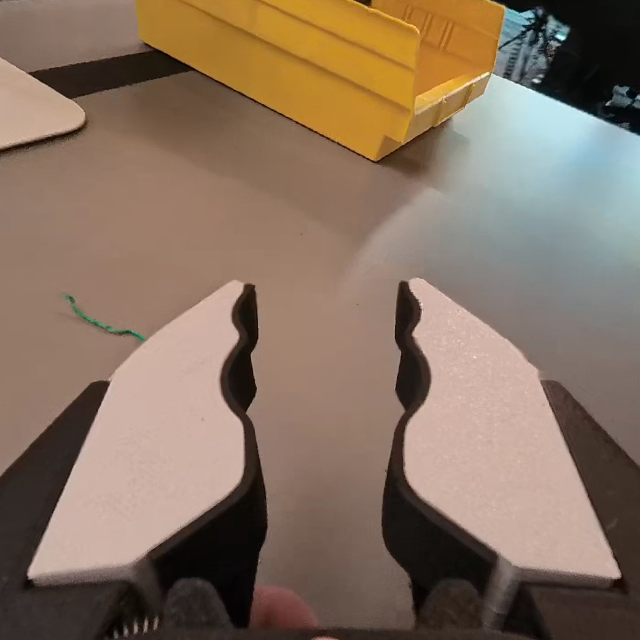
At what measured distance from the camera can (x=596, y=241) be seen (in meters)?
0.398

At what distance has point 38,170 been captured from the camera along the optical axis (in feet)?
0.976

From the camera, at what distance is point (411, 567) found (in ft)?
0.241

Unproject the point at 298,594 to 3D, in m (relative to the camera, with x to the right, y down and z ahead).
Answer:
(-0.007, 0.092, 0.165)

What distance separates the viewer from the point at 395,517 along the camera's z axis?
74mm

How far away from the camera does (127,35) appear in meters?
0.478

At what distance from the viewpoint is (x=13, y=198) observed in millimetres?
275

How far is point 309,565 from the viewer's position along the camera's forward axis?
17.2cm

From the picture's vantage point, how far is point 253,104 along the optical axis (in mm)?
436

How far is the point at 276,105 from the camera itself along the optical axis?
42.3 cm

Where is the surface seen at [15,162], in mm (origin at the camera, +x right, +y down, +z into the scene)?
(-182, -93, 298)

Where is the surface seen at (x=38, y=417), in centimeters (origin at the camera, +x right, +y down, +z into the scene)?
(-10.7, 3.7, 18.9)
